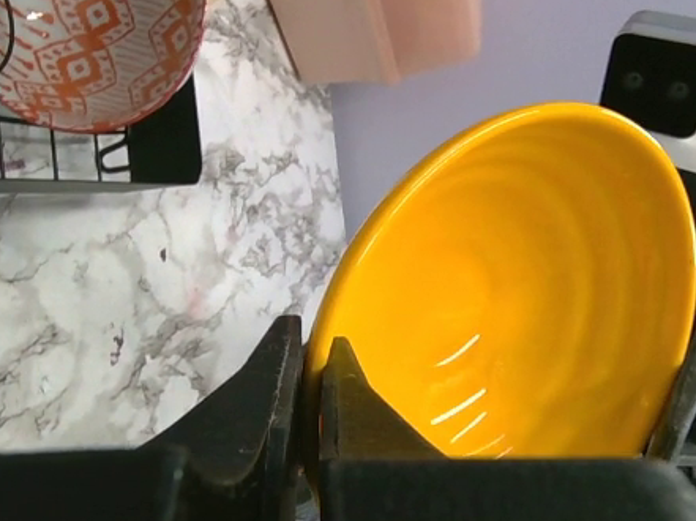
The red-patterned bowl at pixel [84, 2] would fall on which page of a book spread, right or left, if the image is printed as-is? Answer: Left.
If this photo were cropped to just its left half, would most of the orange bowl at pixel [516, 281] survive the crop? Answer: No.
